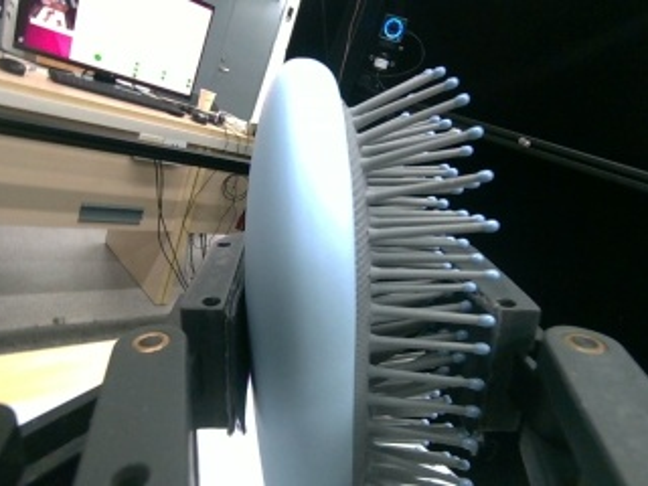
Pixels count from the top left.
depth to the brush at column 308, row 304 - 2.8 inches
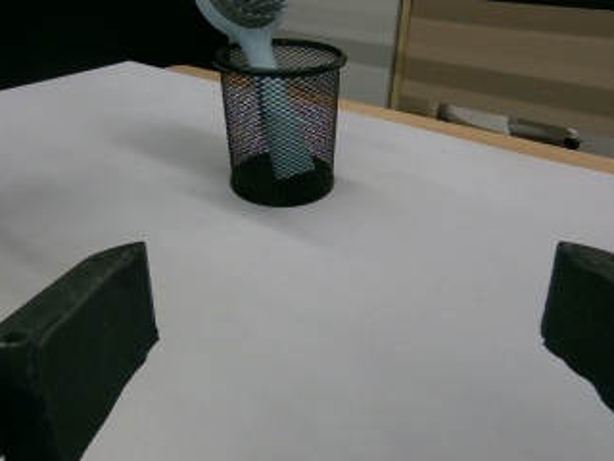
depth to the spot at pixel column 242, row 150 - 11.6 inches
